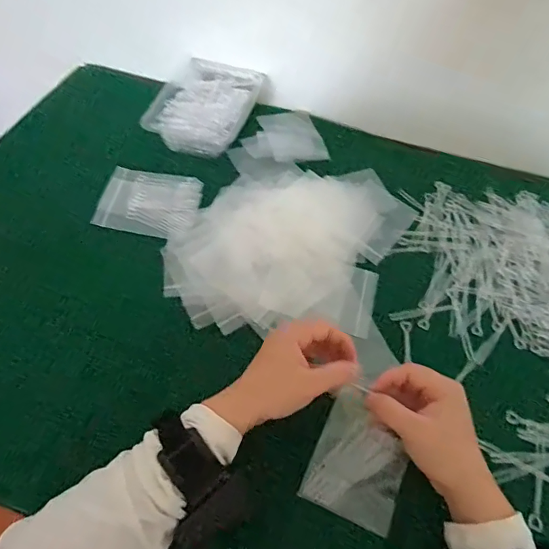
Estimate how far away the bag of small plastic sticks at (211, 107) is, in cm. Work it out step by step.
Edges: (232, 65), (172, 150)
True size ≈ 15.3 cm
Size in pixels = √((232 - 172)² + (150 - 65)²) = 104 px
Focal length ≈ 450 px
Depth = focal length × true size / size in pixels = 450 × 15.3 / 104 = 66.2 cm
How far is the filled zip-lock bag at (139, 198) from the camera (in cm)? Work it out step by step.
Edges: (101, 195), (198, 210)
True size ≈ 12.7 cm
Size in pixels = √((198 - 101)² + (210 - 195)²) = 98 px
Depth = focal length × true size / size in pixels = 450 × 12.7 / 98 = 58.3 cm
